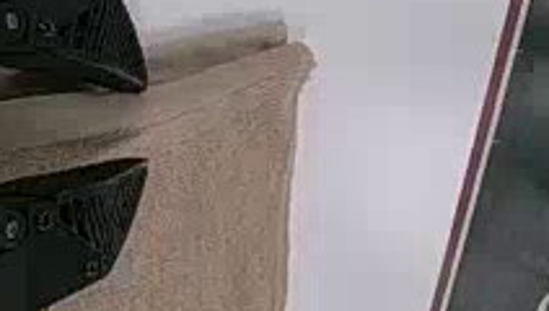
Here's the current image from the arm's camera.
1. Tell me if the spot at (501, 55) is nearer to the camera than 200 inches. (yes/no)
yes
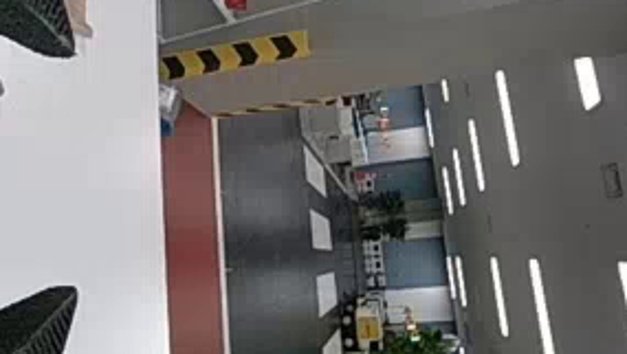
2. Tell me if the spot at (544, 311) is nearer to the camera than 170 inches. (yes/no)
no
